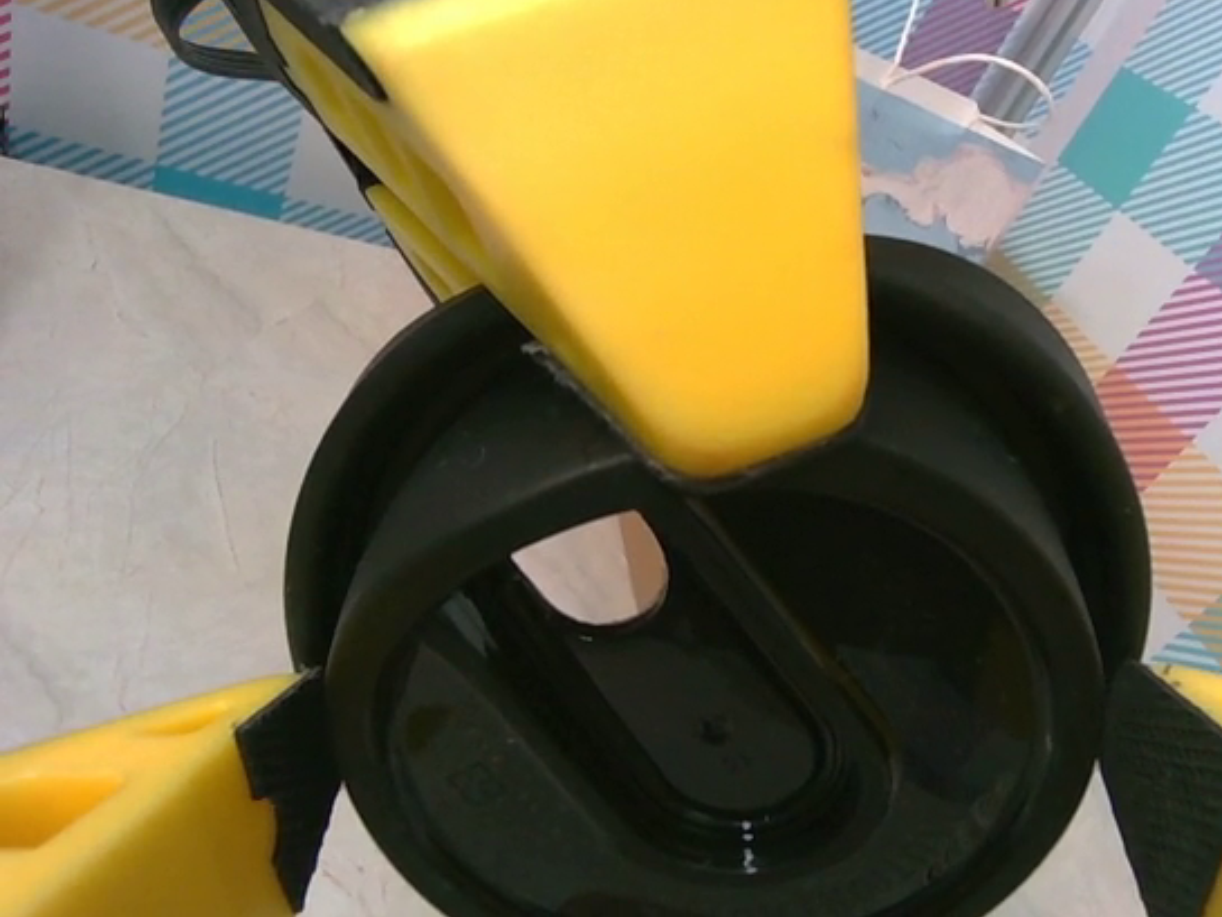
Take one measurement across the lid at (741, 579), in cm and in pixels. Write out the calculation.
Physical span ~ 8.1 cm
Opposite edges: (285, 579), (1149, 579)
Span in the image = 1149 - 285 = 864 px
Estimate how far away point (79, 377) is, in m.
0.44
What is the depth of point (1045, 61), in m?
0.76
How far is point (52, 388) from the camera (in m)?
0.43
